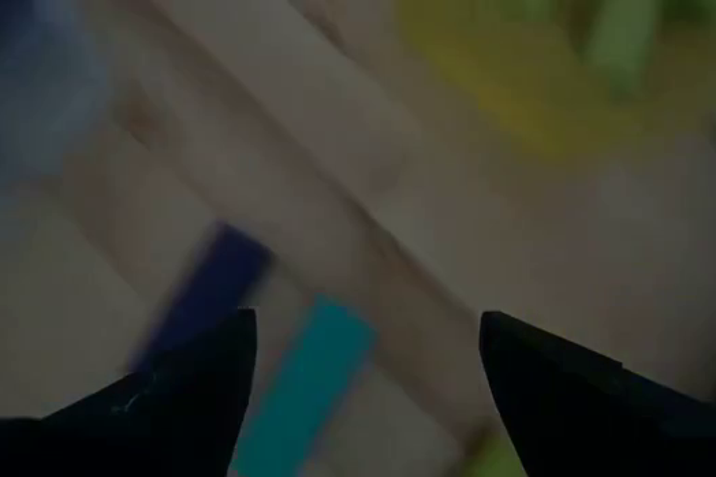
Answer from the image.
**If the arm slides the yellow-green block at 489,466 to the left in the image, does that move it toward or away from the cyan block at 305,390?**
toward

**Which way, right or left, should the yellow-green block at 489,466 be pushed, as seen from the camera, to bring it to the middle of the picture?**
left

